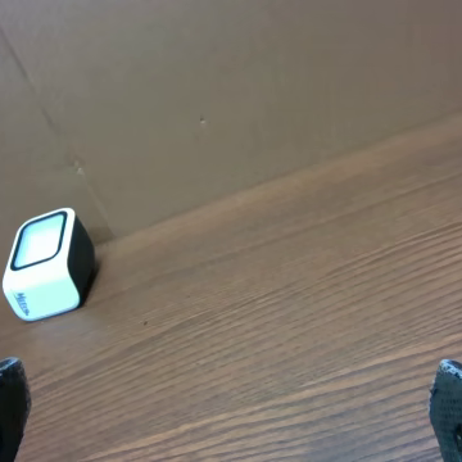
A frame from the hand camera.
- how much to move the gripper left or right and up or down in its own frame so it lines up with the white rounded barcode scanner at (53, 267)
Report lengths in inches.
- left 8.2 in, then down 6.9 in
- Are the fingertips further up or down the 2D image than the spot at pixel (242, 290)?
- down
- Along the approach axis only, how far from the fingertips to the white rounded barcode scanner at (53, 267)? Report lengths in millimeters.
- 356 mm
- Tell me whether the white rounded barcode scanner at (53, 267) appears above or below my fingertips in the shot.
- above
